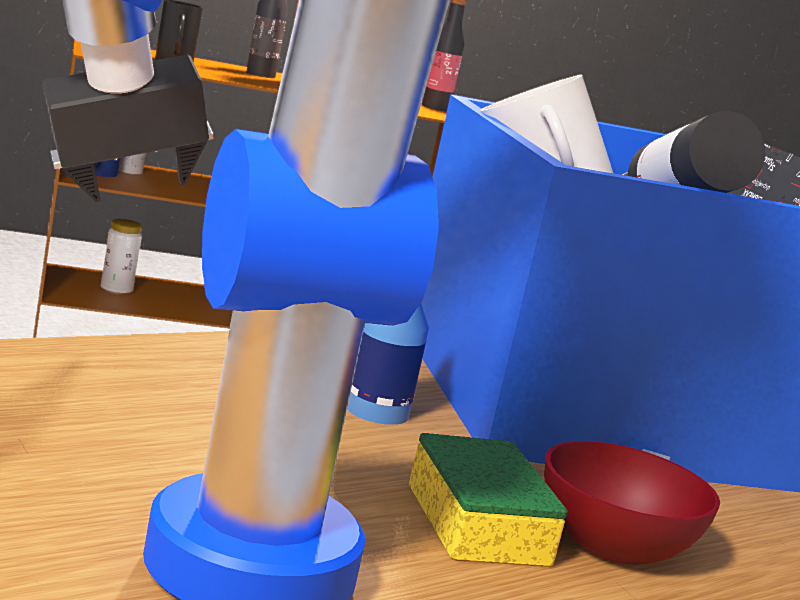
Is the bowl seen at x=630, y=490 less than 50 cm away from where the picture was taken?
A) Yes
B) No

B

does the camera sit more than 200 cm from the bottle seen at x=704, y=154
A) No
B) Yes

A

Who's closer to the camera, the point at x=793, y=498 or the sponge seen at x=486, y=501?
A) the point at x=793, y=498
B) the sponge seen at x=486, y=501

B

